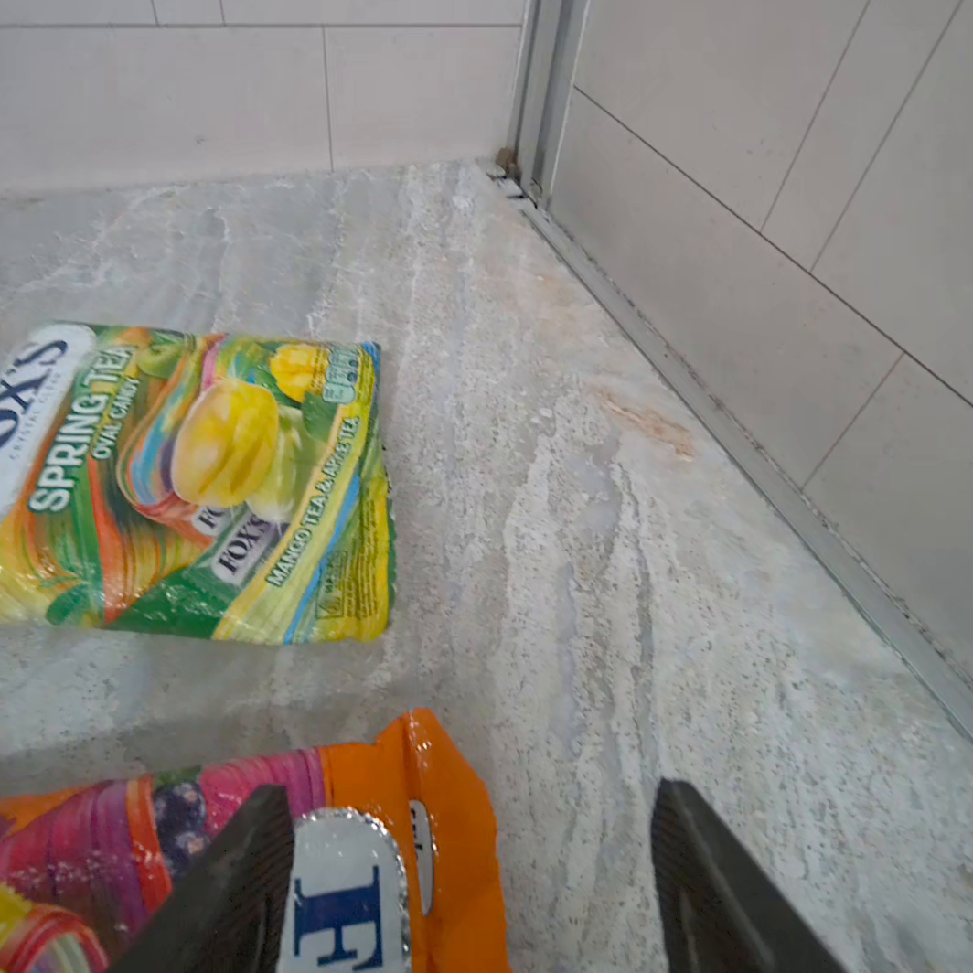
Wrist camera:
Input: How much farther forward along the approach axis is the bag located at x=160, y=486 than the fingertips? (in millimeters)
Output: ~117 millimeters.
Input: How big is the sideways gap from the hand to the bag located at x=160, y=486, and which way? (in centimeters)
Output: Left by 9.8 centimeters.
